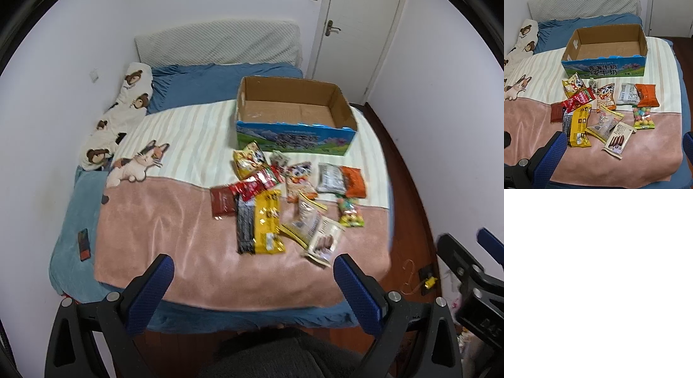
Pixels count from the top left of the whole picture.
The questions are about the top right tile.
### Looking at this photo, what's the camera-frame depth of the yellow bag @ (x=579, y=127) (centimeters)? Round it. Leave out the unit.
46

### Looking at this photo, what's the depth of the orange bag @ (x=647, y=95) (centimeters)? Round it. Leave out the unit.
47

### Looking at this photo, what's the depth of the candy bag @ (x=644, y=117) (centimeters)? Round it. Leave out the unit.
45

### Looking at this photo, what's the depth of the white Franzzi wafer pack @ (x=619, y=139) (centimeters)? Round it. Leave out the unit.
42

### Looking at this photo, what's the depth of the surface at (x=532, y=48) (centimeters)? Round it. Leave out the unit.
133

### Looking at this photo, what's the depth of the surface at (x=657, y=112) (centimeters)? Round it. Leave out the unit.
46

